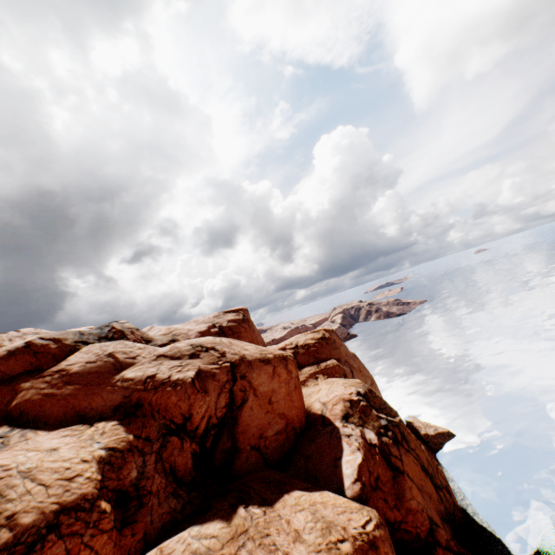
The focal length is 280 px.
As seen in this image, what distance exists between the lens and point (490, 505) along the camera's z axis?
1136 inches

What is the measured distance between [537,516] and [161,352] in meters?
38.5

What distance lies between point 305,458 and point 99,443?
635 inches

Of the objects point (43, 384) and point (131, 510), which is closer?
point (131, 510)

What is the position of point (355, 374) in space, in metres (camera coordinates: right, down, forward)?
(13.59, 16.93, 48.59)

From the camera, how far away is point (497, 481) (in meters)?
31.1

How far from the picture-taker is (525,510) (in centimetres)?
2711

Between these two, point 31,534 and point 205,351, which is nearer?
point 31,534

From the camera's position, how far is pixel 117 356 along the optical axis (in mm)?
23359

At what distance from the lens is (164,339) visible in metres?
29.5

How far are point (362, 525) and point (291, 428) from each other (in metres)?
11.2

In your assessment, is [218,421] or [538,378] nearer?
[218,421]

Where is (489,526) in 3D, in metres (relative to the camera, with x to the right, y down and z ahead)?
(20.49, 24.09, 26.81)

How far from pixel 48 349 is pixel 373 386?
4678cm

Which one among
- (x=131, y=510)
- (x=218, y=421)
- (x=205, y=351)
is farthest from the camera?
(x=205, y=351)

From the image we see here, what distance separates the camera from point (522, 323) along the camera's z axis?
237 ft

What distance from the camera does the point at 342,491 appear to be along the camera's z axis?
1980 centimetres

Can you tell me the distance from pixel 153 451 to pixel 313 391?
67.0 ft

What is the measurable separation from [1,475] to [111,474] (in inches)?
193

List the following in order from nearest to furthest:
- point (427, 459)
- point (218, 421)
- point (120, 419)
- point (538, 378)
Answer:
point (120, 419), point (218, 421), point (427, 459), point (538, 378)

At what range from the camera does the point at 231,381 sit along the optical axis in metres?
24.1

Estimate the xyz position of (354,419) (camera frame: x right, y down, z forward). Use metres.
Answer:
(7.26, 13.40, 26.23)

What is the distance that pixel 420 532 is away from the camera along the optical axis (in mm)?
19953
